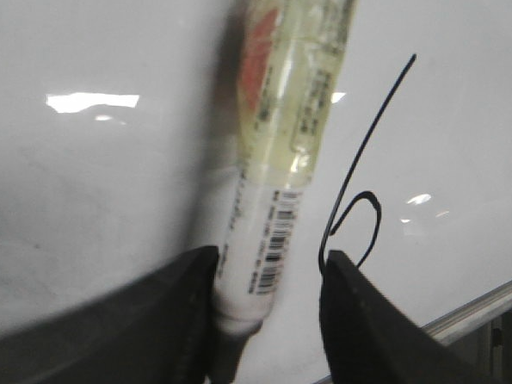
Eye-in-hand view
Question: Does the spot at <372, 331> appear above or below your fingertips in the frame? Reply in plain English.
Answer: The spot at <372, 331> appears below the fingertips in the frame.

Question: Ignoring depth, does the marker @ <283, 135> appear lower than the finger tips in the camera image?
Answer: No.

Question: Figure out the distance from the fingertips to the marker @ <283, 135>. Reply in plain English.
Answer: Distance from the claw tips to the marker @ <283, 135> is estimated at 4.2 cm.

